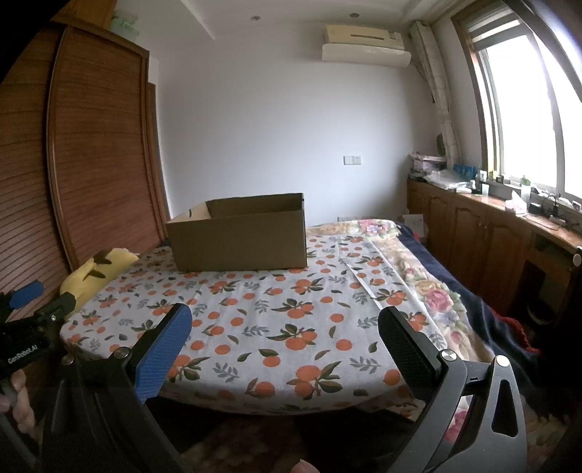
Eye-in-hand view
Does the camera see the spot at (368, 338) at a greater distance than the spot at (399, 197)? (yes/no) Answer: No.
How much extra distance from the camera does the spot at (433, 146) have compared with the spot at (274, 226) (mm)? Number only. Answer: 1419
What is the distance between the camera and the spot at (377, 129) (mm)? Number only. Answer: 1879
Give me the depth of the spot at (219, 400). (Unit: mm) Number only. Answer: 206
